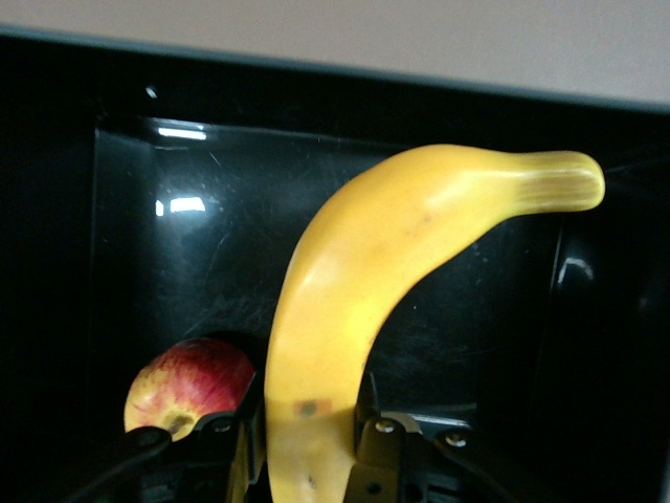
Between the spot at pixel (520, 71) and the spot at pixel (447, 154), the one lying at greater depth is the spot at pixel (520, 71).
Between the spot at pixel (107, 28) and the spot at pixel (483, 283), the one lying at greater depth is the spot at pixel (483, 283).
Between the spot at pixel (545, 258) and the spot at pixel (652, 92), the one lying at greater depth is the spot at pixel (545, 258).
